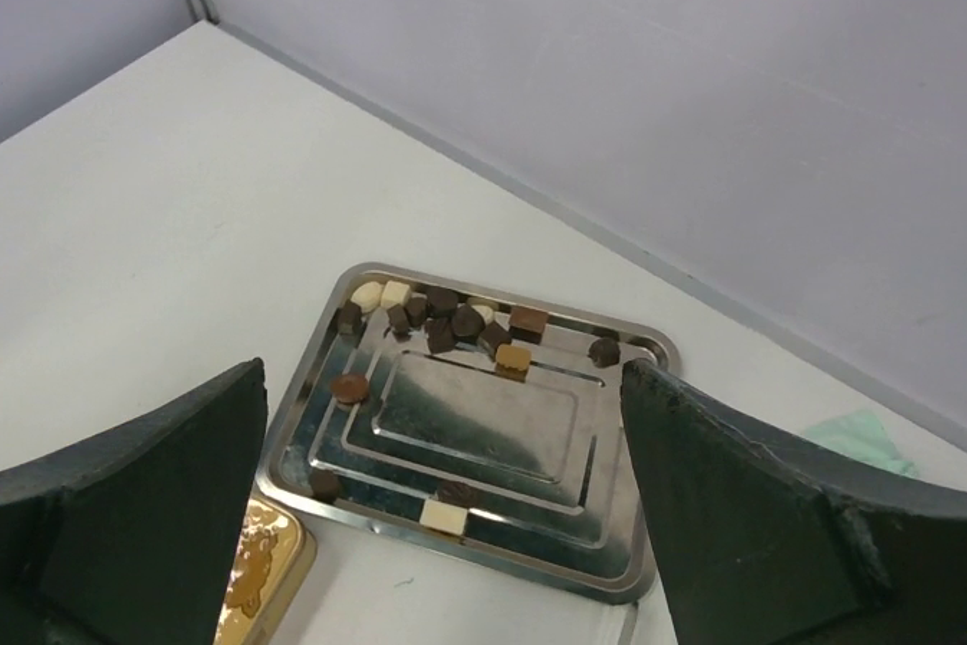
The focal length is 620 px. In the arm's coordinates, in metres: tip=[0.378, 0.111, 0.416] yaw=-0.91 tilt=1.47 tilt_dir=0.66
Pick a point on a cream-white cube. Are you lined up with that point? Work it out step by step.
Cream-white cube: at (444, 516)
Where the gripper would land if lowered vertically: (446, 607)
Offset right in the picture ≈ -0.002 m
Offset up in the picture ≈ 0.066 m
Picture right, in the arm's axes = (cos(yaw), sin(yaw)) = (cos(-0.91), sin(-0.91)) = (0.614, -0.790)
Picture up, in the arm's axes = (-sin(yaw), cos(yaw)) = (0.790, 0.614)
Move = offset right · picture right + offset up · picture up = -0.002 · (0.614, -0.790) + 0.066 · (0.790, 0.614) = (0.051, 0.042) m
Target = tip + move = (0.378, 0.111) + (0.051, 0.042) = (0.429, 0.153) m
Length of the move = √(0.051² + 0.042²) = 0.066 m
Lined up (within 0.02 m)? 0.066 ≥ 0.02, so no
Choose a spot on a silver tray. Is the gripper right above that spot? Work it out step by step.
Silver tray: at (453, 423)
Where the gripper would land if lowered vertically: (446, 607)
Offset right in the picture ≈ 0.006 m
Offset up in the picture ≈ 0.154 m
Picture right, in the arm's axes = (cos(yaw), sin(yaw)) = (cos(-0.91), sin(-0.91)) = (0.614, -0.790)
Picture up, in the arm's axes = (-sin(yaw), cos(yaw)) = (0.790, 0.614)
Move = offset right · picture right + offset up · picture up = 0.006 · (0.614, -0.790) + 0.154 · (0.790, 0.614) = (0.125, 0.090) m
Target = tip + move = (0.378, 0.111) + (0.125, 0.090) = (0.503, 0.201) m
Length of the move = √(0.125² + 0.090²) = 0.154 m
Lined up (within 0.02 m)? 0.154 ≥ 0.02, so no
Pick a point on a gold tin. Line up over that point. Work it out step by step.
Gold tin: at (275, 552)
Where the gripper would land if lowered vertically: (446, 607)
Offset right in the picture ≈ -0.126 m
Offset up in the picture ≈ 0.028 m
Picture right, in the arm's axes = (cos(yaw), sin(yaw)) = (cos(-0.91), sin(-0.91)) = (0.614, -0.790)
Picture up, in the arm's axes = (-sin(yaw), cos(yaw)) = (0.790, 0.614)
Move = offset right · picture right + offset up · picture up = -0.126 · (0.614, -0.790) + 0.028 · (0.790, 0.614) = (-0.055, 0.117) m
Target = tip + move = (0.378, 0.111) + (-0.055, 0.117) = (0.323, 0.228) m
Length of the move = √((-0.055)² + 0.117²) = 0.129 m
Lined up before the move (within 0.02 m)? 0.129 ≥ 0.02, so no
